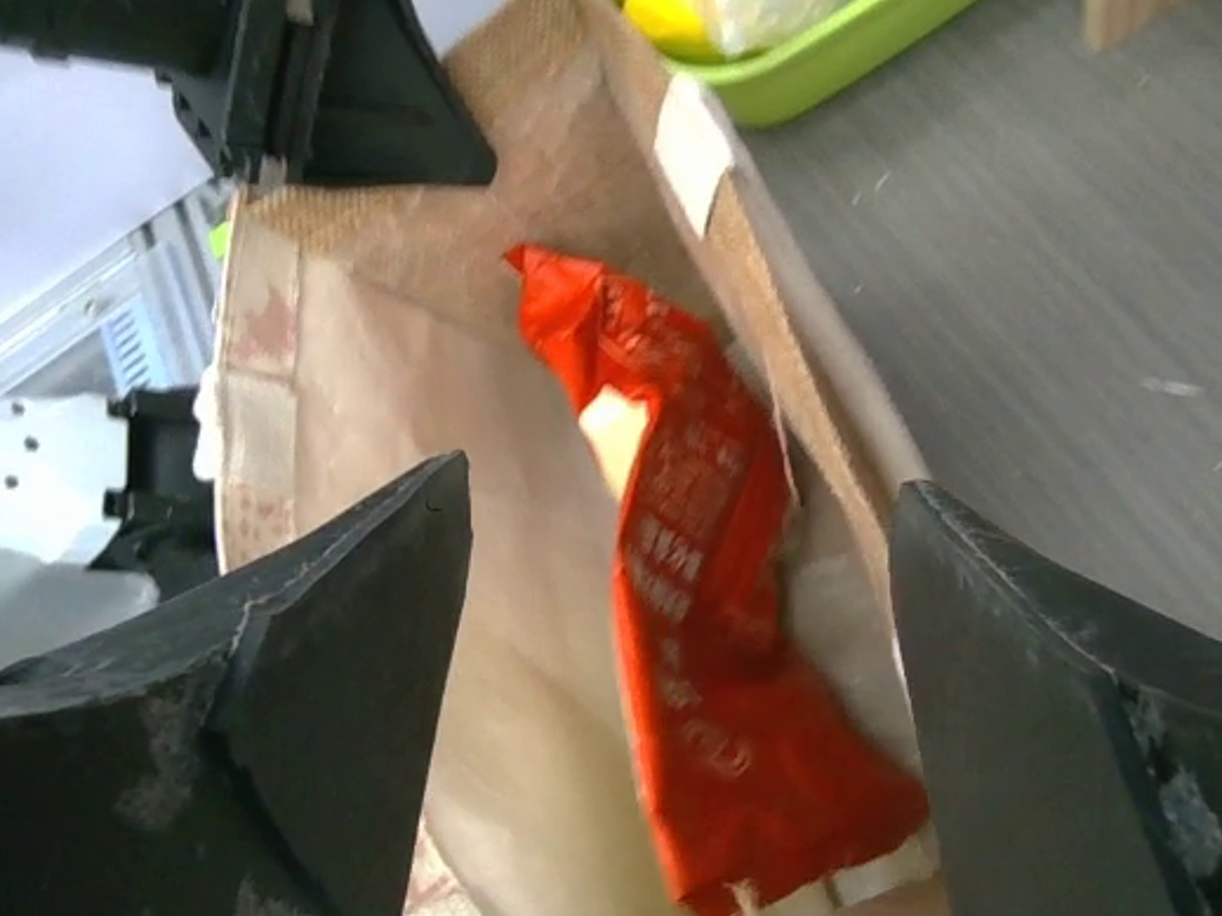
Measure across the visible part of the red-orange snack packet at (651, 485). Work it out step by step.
True size ≈ 23.6 cm
Edge pixels: (558, 256), (813, 879)
Size in pixels = √((813 − 558)² + (879 − 256)²) = 673 px
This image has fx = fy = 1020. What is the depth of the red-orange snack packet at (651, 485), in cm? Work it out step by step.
Distance from the camera = focal length × true size ÷ size in pixels = 1020 × 23.6 ÷ 673 = 35.8 cm
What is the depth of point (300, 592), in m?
0.095
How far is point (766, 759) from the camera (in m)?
0.344
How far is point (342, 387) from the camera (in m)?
0.361
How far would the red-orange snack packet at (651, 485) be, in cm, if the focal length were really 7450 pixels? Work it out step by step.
Distance from the camera = focal length × true size ÷ size in pixels = 7450 × 23.6 ÷ 673 = 261.2 cm
